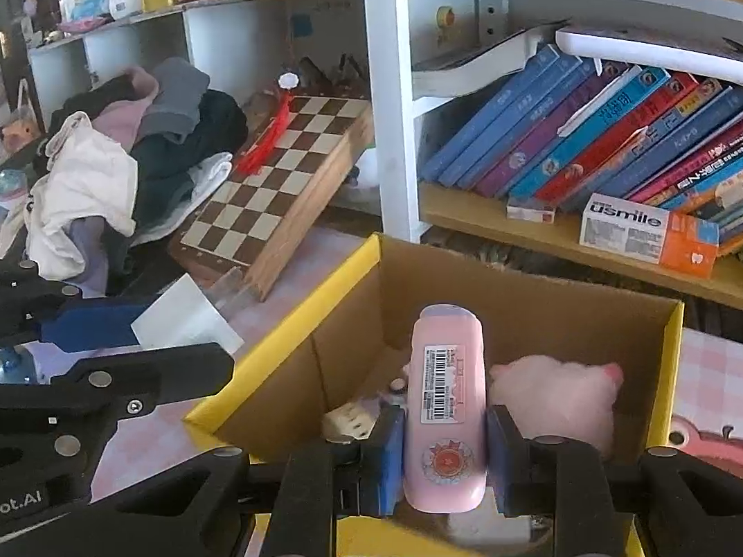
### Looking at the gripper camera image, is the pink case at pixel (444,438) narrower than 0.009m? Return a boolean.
False

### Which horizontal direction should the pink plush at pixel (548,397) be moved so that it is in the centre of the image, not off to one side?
Left

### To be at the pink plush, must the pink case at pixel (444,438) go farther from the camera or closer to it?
Farther

